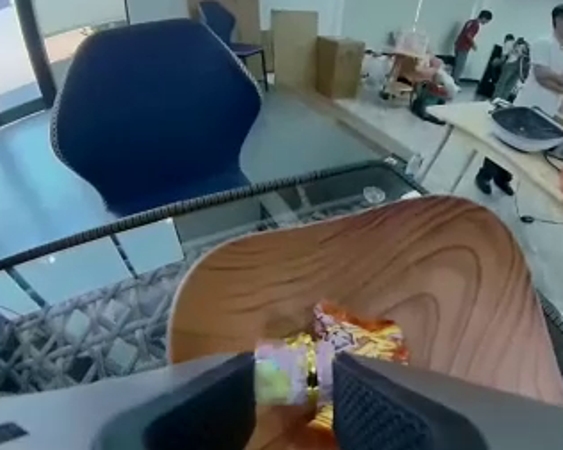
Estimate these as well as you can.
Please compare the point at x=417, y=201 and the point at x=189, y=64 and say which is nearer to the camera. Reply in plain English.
In the comparison between the point at x=417, y=201 and the point at x=189, y=64, the closer to the camera is the point at x=417, y=201.
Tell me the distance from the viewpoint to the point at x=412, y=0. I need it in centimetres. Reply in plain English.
Looking through the camera, the point at x=412, y=0 is about 300.8 cm away.
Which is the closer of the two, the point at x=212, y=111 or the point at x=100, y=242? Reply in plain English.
Out of the point at x=212, y=111 and the point at x=100, y=242, closest to the camera is the point at x=100, y=242.
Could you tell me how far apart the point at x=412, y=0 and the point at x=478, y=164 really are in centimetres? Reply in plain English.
The segment joining the point at x=412, y=0 and the point at x=478, y=164 has a length of 289.7 cm.
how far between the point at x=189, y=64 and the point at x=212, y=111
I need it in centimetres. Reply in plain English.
The real-world distance between the point at x=189, y=64 and the point at x=212, y=111 is approximately 11.8 cm.
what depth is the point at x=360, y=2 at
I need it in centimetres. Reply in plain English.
The distance between the lens and the point at x=360, y=2 is 279.2 cm.
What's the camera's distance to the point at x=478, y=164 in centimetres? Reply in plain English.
The image puts the point at x=478, y=164 at a depth of 211.1 cm.
